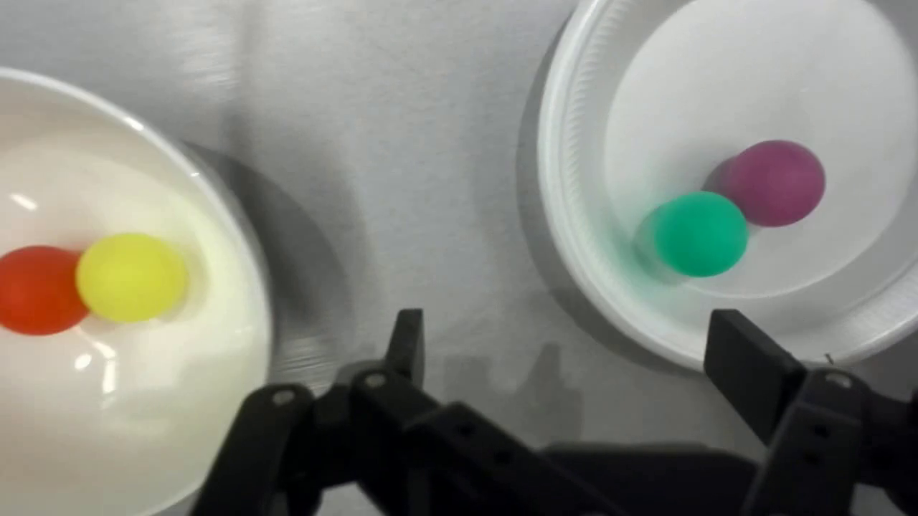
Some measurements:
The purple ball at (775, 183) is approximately 0.037m in width.
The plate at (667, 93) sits 0.245m from the camera.
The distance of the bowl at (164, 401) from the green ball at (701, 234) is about 0.259m.
